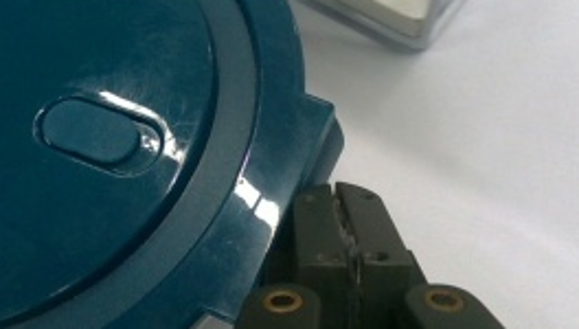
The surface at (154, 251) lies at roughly 9.3 centimetres from the camera.
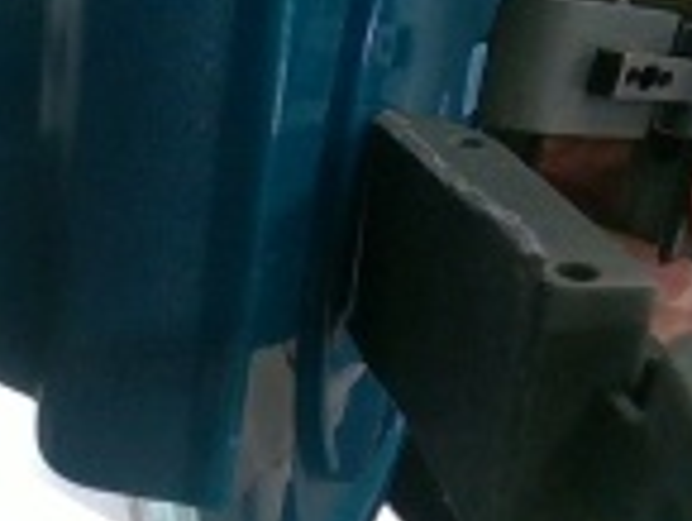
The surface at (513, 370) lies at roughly 8.7 centimetres from the camera.
